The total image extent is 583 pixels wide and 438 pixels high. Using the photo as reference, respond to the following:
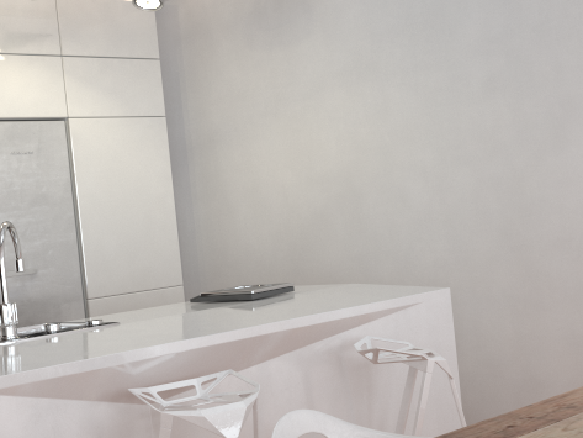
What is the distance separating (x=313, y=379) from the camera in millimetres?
3862

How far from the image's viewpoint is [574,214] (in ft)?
14.9

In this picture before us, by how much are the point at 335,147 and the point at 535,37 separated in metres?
1.20

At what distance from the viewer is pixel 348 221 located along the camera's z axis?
5384 millimetres

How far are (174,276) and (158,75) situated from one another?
108cm

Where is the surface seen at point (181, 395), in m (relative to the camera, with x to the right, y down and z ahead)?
(-0.35, 0.57, 3.49)

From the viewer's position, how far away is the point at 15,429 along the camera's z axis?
9.69ft

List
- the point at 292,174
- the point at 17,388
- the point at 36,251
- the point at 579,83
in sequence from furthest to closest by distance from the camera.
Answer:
the point at 292,174 → the point at 36,251 → the point at 579,83 → the point at 17,388

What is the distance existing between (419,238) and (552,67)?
1010mm

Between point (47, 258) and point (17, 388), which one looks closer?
point (17, 388)

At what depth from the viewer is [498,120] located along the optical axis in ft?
15.6

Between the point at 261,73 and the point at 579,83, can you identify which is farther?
the point at 261,73

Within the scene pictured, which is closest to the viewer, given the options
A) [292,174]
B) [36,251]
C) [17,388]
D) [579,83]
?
[17,388]

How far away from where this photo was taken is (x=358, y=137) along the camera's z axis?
530 cm

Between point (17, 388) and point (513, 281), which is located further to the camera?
point (513, 281)

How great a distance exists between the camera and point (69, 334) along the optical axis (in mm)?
3621

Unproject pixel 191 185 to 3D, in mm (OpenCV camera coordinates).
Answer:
(-566, -188, 6170)

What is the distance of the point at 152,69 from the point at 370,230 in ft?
4.98

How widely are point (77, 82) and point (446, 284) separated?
82.6 inches

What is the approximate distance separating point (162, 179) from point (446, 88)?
170cm

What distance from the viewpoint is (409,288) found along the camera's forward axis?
4.45 m

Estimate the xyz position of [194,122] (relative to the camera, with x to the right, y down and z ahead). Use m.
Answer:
(-0.55, -0.54, 6.12)

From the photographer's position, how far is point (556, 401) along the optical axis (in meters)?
2.54
